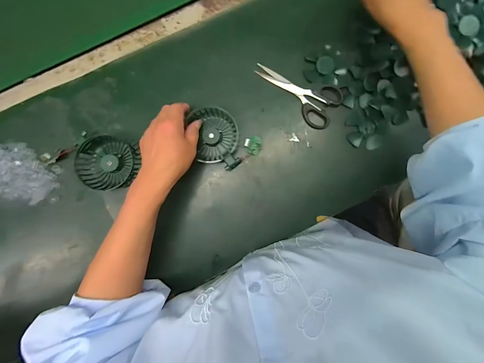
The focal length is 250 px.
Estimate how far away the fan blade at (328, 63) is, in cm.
43.5
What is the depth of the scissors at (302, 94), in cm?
43.6
